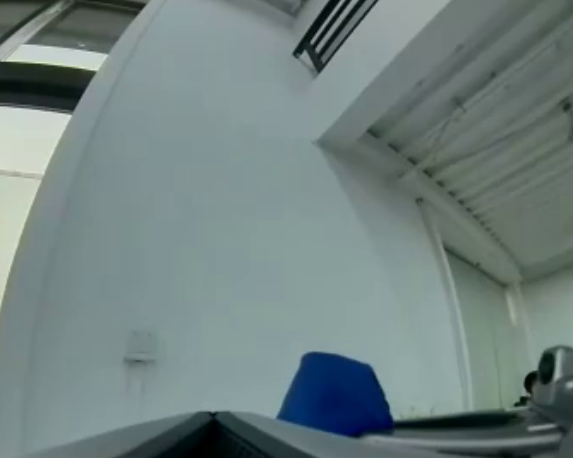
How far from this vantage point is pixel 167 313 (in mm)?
604

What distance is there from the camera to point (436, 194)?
212.9 cm

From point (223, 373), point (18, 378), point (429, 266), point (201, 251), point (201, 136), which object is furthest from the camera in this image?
point (429, 266)

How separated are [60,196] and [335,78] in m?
1.48

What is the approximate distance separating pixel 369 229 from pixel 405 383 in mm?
768

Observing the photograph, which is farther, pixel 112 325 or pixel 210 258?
pixel 210 258

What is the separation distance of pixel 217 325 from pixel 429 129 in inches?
74.94

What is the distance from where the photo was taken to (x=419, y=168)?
2.06m

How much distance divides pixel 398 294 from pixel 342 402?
4.336 ft

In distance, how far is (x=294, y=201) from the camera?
3.706 feet

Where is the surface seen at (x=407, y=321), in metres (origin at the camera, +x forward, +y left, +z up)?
(1.264, -0.628, -0.438)

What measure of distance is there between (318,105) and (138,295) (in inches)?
56.46

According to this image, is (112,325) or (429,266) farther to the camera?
(429,266)

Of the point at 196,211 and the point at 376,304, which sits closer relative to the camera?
the point at 196,211

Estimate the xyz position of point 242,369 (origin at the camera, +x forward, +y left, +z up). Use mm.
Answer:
(655, 108, -396)

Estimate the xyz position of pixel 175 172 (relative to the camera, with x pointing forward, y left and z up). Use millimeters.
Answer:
(845, 370, 208)

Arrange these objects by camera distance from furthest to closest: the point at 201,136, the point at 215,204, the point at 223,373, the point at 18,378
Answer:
the point at 201,136
the point at 215,204
the point at 223,373
the point at 18,378

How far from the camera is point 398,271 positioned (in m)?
1.40

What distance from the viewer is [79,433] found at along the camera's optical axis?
0.33 meters

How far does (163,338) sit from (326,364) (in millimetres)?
569

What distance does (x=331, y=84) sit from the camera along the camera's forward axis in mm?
1469

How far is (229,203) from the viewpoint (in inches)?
35.98

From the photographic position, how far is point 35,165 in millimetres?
828
